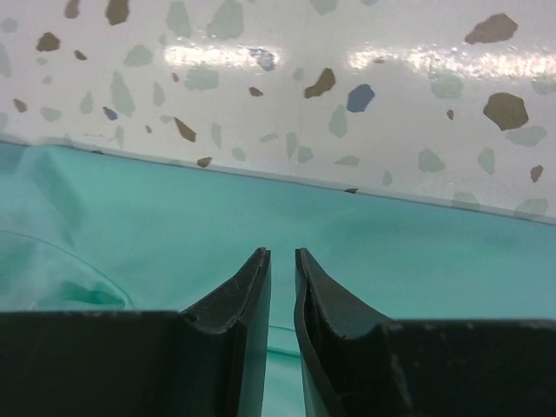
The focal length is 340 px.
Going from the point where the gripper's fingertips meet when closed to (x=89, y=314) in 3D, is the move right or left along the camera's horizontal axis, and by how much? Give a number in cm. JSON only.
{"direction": "left", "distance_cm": 1.8}

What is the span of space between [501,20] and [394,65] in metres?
0.049

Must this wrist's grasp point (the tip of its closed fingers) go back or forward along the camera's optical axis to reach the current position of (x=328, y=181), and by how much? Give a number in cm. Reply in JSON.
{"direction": "forward", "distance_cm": 5.1}

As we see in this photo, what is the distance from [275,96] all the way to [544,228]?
6.35 inches

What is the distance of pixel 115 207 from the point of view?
0.794ft

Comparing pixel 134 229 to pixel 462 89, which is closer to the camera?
pixel 462 89

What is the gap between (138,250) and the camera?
0.247 metres

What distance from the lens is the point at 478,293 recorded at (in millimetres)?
200

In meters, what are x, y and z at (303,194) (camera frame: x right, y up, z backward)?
(0.011, 0.012, -0.205)

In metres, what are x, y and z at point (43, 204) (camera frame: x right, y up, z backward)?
(-0.168, 0.006, -0.235)

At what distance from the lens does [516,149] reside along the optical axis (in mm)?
171

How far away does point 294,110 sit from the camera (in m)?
0.191

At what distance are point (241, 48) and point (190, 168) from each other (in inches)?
3.06

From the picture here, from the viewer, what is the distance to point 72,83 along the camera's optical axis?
0.220 metres

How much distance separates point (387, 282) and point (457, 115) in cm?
10.4

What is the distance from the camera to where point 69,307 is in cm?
26.5

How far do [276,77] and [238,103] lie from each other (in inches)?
1.06

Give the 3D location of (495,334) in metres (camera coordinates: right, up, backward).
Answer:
(0.020, -0.011, -0.032)

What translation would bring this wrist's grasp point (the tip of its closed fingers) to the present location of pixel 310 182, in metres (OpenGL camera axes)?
(0.017, 0.036, -0.053)

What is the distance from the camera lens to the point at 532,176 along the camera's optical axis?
6.80 inches

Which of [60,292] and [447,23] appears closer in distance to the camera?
[447,23]

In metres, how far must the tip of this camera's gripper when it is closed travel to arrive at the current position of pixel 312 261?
0.027

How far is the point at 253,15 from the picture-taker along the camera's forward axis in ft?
0.589

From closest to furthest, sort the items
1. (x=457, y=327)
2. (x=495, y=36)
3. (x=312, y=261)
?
(x=457, y=327) < (x=312, y=261) < (x=495, y=36)

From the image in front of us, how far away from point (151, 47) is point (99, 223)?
0.129 m

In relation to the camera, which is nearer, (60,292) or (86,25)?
(86,25)

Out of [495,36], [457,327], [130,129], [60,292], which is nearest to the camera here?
[457,327]
